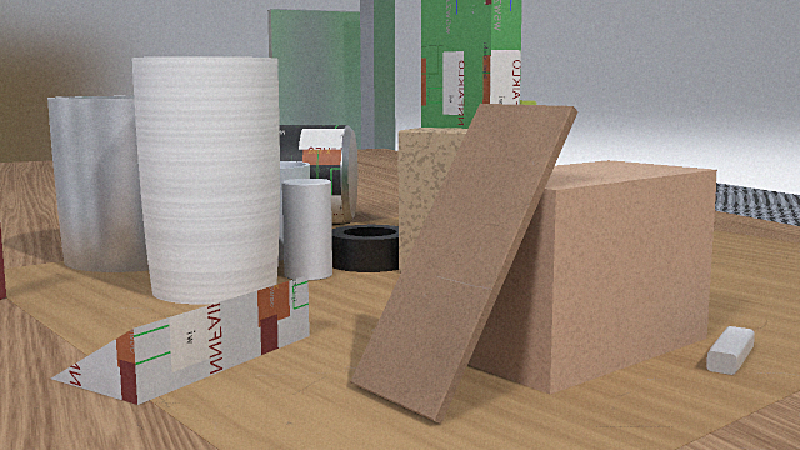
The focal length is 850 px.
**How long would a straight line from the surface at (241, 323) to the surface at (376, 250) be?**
0.163 m

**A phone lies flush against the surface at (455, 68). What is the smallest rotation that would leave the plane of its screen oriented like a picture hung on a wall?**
0°

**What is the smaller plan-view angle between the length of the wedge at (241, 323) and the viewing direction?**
33°

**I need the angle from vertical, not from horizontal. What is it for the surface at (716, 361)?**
0°

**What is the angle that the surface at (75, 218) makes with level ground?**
88°

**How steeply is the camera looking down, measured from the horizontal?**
10°

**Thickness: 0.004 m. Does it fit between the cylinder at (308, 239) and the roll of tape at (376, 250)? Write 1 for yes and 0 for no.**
1

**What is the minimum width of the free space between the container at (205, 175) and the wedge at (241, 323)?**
0.029 m

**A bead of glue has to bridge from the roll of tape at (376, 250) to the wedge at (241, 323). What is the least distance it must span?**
0.110 m

